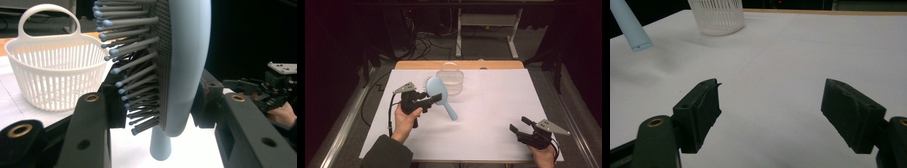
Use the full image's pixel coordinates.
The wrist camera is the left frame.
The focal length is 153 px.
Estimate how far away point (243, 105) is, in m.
0.072
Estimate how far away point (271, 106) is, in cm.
33.1
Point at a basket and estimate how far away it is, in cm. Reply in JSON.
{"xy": [52, 70], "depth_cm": 19.2}
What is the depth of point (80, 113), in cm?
6.7
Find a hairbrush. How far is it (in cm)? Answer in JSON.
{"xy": [182, 70], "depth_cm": 7.0}
